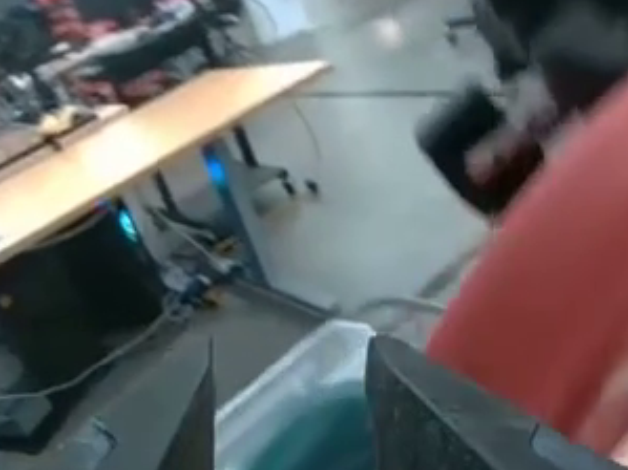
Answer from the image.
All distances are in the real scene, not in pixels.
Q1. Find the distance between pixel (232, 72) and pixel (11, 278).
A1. Best guess: 1.05 metres.

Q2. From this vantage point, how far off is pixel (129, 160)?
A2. The camera is 1.89 metres from pixel (129, 160).

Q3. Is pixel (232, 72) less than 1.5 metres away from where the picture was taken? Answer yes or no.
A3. no

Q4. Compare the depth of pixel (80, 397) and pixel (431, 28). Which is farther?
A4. pixel (431, 28)

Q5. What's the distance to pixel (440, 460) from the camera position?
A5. It's roughly 0.08 metres from the lens.

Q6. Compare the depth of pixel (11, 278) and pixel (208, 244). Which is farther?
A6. I'd go with pixel (208, 244).

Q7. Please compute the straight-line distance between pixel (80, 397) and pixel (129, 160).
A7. About 0.94 metres.

